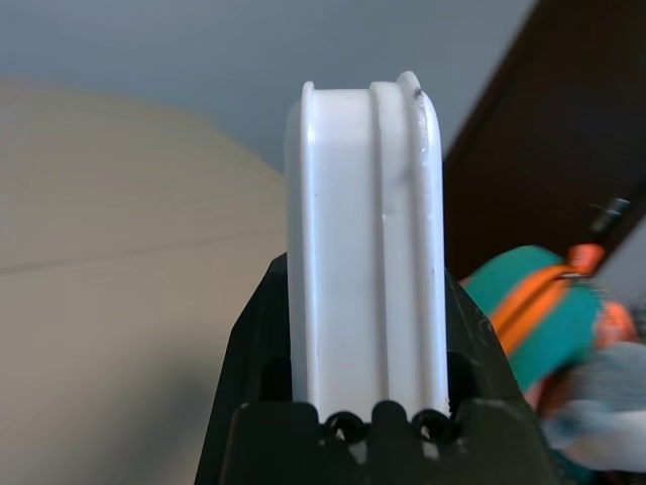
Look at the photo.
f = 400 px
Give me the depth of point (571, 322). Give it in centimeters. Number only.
24.9
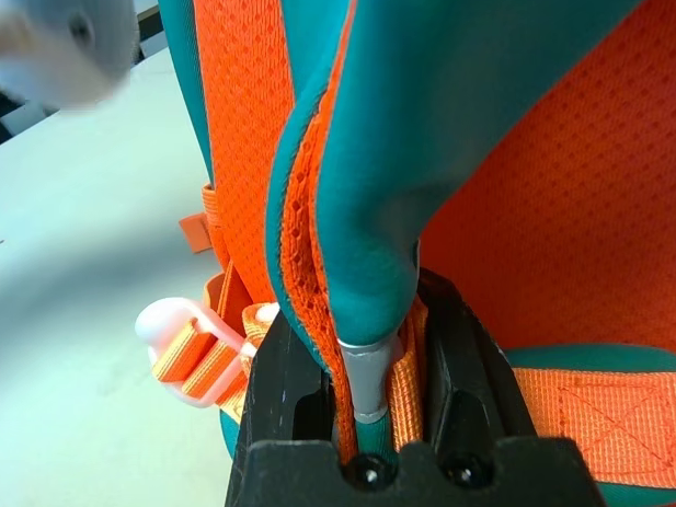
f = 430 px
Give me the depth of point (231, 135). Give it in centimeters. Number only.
12.0
